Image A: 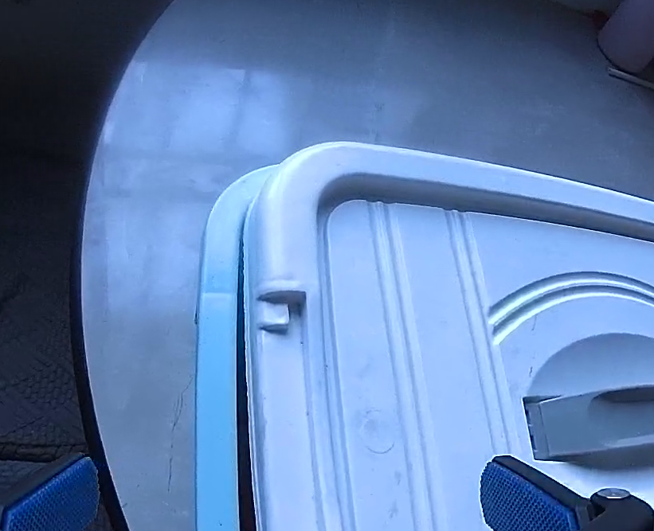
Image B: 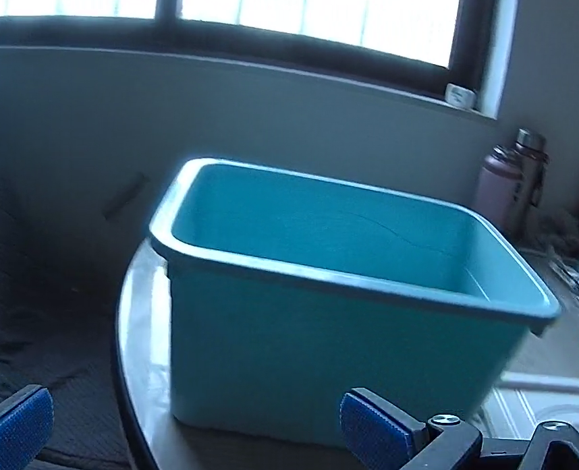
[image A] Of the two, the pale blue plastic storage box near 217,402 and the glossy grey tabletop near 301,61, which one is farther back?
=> The glossy grey tabletop.
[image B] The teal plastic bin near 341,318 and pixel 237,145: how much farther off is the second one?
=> 694 mm.
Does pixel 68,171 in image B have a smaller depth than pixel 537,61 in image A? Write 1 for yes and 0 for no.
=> 0
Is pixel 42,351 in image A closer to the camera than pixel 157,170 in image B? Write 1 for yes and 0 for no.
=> 1
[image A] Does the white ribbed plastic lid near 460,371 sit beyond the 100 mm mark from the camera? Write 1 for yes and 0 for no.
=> 1
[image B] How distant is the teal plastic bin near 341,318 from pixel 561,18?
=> 1004 mm.
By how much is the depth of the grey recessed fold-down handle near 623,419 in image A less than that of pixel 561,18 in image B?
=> 730 mm.
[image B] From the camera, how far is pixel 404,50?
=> 1165 mm.
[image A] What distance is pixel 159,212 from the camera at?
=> 412 mm.
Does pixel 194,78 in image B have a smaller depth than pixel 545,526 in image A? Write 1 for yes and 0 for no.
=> 0
